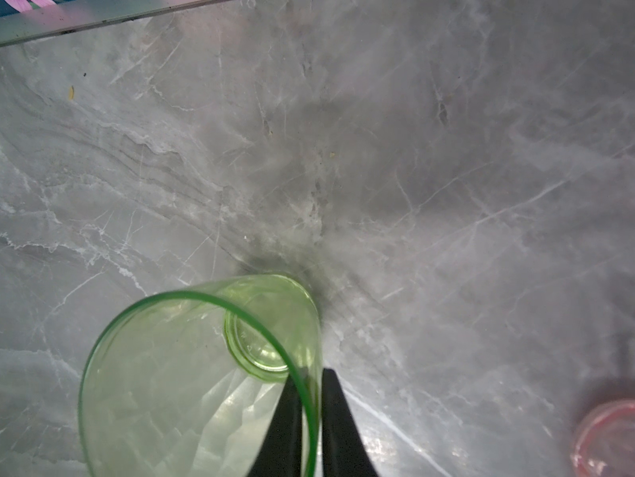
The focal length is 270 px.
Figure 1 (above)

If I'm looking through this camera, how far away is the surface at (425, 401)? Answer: 164mm.
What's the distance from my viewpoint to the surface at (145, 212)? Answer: 187mm.
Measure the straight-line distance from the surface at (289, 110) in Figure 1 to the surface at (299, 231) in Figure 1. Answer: 73mm.
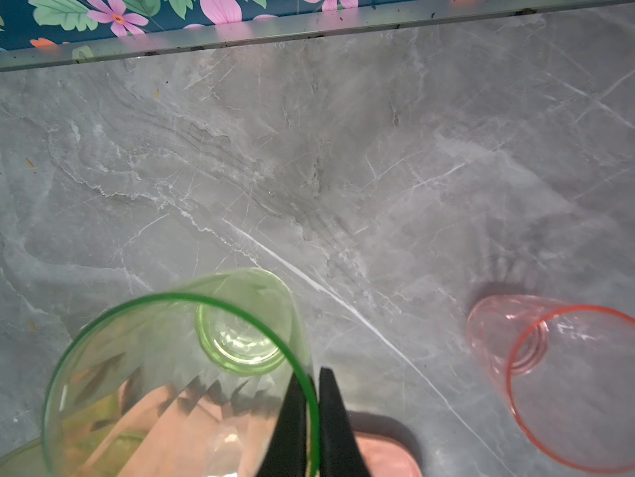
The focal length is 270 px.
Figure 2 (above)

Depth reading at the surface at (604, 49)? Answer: 231mm.
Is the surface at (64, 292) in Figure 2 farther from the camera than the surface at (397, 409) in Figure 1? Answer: Yes.
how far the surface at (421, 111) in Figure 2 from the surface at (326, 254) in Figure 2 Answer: 156mm.
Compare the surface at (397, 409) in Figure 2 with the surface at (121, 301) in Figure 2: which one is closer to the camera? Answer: The surface at (397, 409) in Figure 2.
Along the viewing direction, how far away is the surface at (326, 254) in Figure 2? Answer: 263mm.
